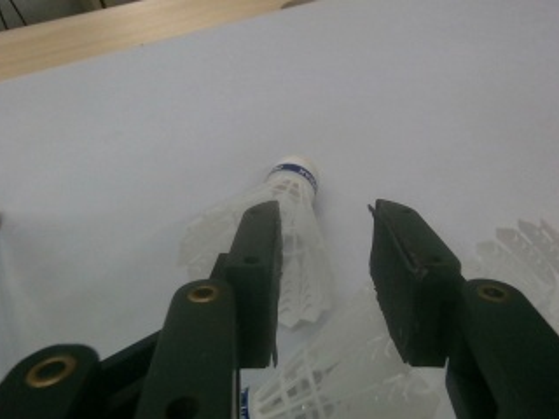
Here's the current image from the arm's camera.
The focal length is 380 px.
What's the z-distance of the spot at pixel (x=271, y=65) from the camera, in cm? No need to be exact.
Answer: 27 cm
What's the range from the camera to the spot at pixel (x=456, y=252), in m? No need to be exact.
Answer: 0.19 m
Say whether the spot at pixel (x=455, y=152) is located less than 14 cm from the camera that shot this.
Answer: No
